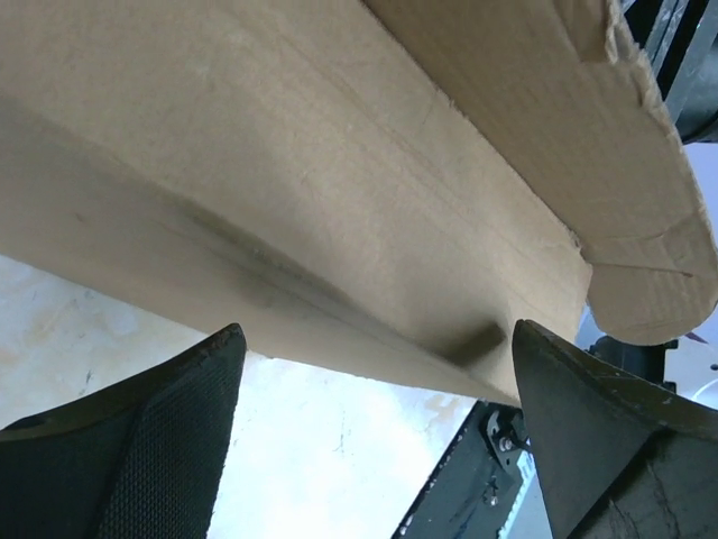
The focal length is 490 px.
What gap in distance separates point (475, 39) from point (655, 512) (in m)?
0.094

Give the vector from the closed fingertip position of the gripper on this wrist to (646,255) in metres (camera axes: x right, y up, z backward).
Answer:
(0.088, 0.024, -0.006)

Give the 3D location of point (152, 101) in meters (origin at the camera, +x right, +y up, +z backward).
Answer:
(-0.035, 0.028, -0.082)

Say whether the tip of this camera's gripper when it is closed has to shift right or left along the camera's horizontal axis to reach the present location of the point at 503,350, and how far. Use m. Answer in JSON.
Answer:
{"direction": "right", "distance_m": 0.038}

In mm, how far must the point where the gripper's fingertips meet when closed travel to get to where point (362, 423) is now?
228

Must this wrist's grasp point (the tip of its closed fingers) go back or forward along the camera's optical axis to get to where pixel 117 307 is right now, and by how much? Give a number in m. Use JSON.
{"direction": "forward", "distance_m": 0.097}

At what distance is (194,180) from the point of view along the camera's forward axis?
0.289 ft

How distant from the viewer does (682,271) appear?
15.2 cm

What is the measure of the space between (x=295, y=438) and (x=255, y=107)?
10.28 inches

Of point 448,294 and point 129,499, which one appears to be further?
point 448,294

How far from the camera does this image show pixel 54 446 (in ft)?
0.207

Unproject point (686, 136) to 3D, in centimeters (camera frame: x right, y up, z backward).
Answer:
(14.0, 5.7, -19.9)

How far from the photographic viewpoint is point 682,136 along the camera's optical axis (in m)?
0.199

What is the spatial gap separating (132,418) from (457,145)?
9.7 cm

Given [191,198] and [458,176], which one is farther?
[458,176]

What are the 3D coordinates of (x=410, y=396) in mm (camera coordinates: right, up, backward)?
(42, -105, -398)

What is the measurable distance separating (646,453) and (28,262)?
0.237 m

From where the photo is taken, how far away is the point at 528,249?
0.152 meters

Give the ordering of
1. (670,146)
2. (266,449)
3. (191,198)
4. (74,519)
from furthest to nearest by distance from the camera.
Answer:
(266,449)
(670,146)
(191,198)
(74,519)

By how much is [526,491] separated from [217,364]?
488mm

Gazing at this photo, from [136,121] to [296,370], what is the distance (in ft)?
0.837

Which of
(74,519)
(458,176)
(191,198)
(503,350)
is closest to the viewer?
(74,519)

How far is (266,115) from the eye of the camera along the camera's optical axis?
3.73 inches

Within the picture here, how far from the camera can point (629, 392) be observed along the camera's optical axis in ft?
0.290

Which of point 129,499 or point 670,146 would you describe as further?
point 670,146

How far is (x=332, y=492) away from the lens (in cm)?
32.9

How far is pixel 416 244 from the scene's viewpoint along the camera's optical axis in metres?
0.122
